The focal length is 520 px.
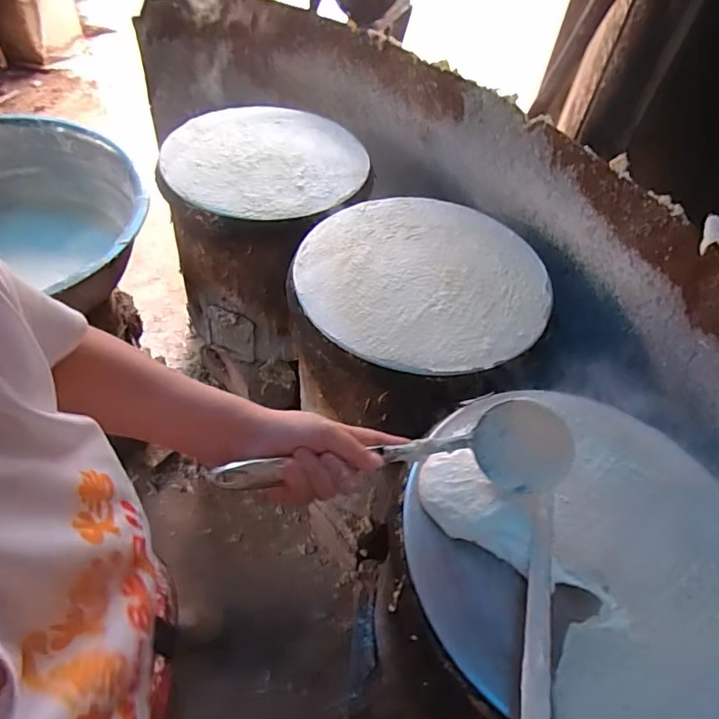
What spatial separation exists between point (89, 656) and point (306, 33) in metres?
1.250

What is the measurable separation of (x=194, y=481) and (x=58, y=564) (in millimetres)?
1299

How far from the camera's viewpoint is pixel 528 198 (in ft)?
3.033

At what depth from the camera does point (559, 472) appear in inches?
20.12

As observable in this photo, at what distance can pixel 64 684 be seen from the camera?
252 mm

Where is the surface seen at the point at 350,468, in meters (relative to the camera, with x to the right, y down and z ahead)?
(-0.009, 0.089, 0.427)

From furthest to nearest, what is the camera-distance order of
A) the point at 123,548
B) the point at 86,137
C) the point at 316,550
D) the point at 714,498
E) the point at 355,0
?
the point at 355,0 → the point at 316,550 → the point at 86,137 → the point at 714,498 → the point at 123,548

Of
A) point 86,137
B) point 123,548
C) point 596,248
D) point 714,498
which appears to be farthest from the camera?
point 86,137

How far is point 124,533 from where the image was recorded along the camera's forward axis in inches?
12.68

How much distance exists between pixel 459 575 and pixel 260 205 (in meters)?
0.642

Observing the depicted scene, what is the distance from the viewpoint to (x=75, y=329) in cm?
34.3

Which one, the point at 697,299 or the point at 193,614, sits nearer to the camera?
the point at 697,299

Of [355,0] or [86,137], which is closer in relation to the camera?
[86,137]

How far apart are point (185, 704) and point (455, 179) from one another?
1.239 metres

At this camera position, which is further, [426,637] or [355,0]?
[355,0]

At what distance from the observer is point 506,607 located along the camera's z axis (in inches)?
19.02

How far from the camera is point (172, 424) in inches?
16.24

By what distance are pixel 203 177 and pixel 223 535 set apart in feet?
3.041

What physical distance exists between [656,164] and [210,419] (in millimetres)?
1855

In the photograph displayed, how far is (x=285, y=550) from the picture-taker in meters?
1.377

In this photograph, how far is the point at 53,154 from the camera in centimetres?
123.3

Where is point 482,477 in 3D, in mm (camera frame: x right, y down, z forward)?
(127, 121, 542)

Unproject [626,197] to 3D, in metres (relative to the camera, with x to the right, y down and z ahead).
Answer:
(0.382, -0.234, 0.745)
